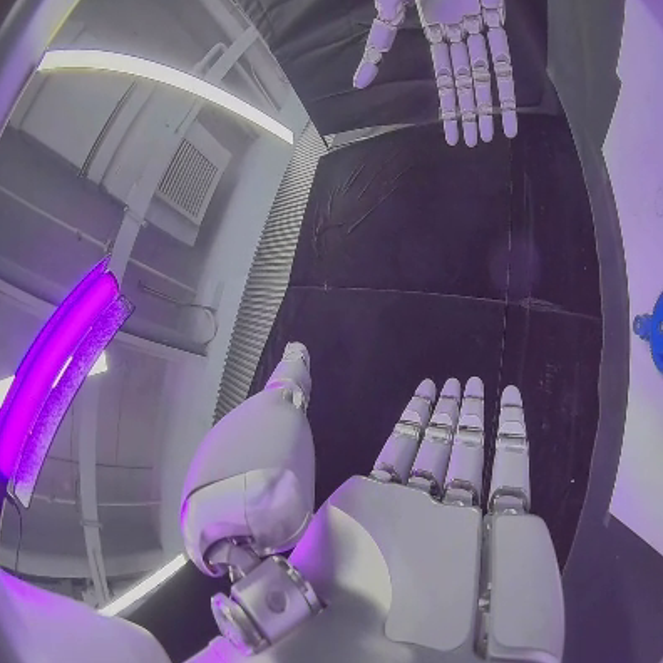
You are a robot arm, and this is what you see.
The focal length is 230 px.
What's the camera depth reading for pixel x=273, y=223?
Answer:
~1.66 metres
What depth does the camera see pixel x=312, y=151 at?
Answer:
~1.69 metres
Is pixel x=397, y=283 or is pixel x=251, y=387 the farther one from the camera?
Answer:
Pixel x=251, y=387
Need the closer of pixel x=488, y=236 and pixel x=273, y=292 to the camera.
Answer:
Pixel x=488, y=236
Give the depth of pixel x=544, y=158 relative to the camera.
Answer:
~0.57 metres
